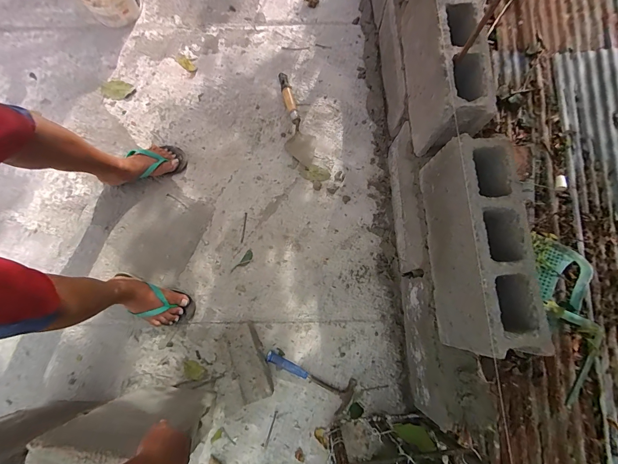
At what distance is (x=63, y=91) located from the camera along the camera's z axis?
43.61 inches

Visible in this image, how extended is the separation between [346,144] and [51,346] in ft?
3.623

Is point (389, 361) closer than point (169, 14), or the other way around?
point (389, 361)

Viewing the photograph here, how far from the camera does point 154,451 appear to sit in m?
0.441

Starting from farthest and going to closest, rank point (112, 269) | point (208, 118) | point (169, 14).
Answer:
point (169, 14) → point (208, 118) → point (112, 269)

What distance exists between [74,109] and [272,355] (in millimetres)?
1080

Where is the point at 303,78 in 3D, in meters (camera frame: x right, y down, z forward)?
(-0.018, -0.555, 1.102)

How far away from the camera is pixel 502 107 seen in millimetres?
2350

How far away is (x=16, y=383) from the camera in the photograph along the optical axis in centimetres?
87.4

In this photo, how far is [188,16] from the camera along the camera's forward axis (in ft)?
3.892

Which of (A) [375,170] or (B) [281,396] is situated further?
(A) [375,170]

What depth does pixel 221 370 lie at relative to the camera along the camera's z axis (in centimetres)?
88.9

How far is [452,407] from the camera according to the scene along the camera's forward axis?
2.171ft

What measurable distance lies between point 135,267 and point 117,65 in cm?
76.1

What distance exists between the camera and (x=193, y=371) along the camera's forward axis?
2.908ft

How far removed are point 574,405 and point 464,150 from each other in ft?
8.304

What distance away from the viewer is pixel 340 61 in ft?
3.691

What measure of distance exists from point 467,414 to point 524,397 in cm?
205.6

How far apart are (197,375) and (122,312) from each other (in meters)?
0.292

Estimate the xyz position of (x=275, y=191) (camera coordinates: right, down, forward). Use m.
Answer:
(-0.109, -0.133, 1.004)

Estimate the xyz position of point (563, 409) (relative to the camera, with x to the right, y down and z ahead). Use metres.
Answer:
(1.728, 1.205, 2.070)

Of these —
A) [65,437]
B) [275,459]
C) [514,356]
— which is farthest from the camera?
[514,356]

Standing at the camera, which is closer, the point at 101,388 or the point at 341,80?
the point at 101,388
